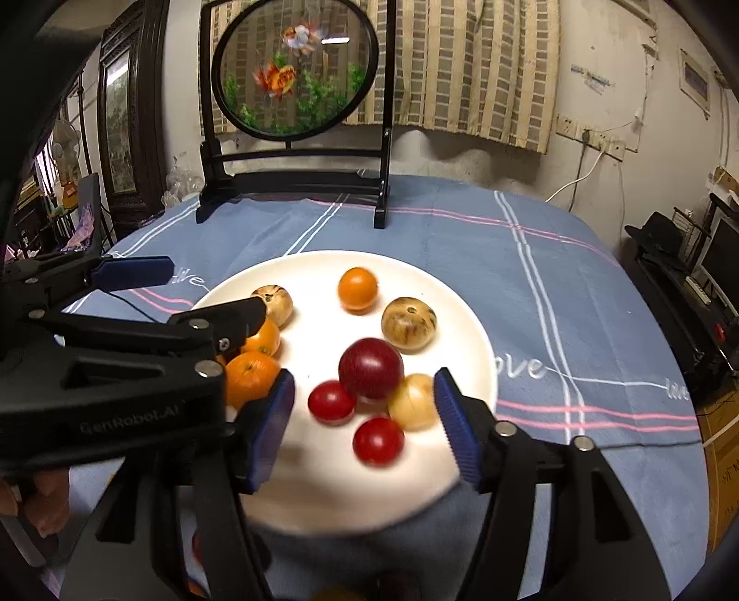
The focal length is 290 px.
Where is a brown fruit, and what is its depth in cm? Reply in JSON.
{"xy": [409, 322], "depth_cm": 21.4}
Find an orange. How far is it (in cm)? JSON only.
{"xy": [357, 288], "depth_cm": 24.5}
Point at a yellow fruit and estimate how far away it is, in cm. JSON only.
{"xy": [414, 401], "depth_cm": 16.3}
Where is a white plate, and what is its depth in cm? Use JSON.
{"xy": [471, 324], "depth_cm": 21.8}
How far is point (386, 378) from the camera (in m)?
0.15
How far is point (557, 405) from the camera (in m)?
0.18
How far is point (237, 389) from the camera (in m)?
0.16
